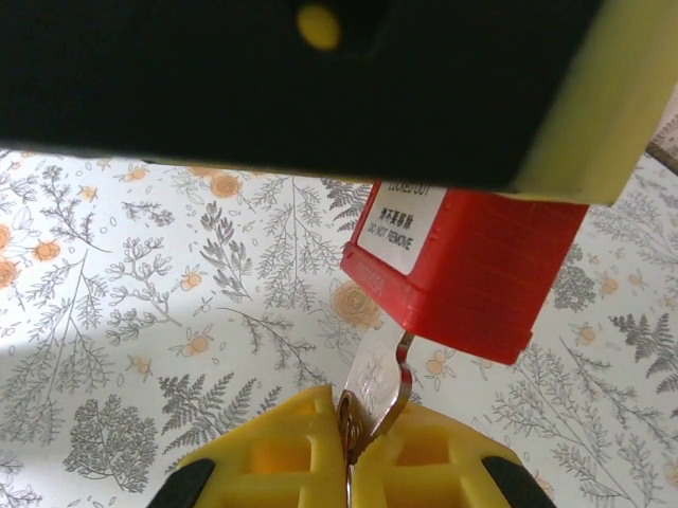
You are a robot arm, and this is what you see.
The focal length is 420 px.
Comparing the spot at pixel 602,478 with the spot at pixel 238,225, the object at greater depth is the spot at pixel 238,225.
The z-distance from the camera to the spot at pixel 21,318 is 12.8 inches.
Between the spot at pixel 622,395 and the spot at pixel 287,202, the object deeper in the scene is the spot at pixel 287,202.
The spot at pixel 159,402 has a depth from the camera of 11.7 inches.
The z-distance from the camera to the spot at pixel 622,455 is 11.6 inches.
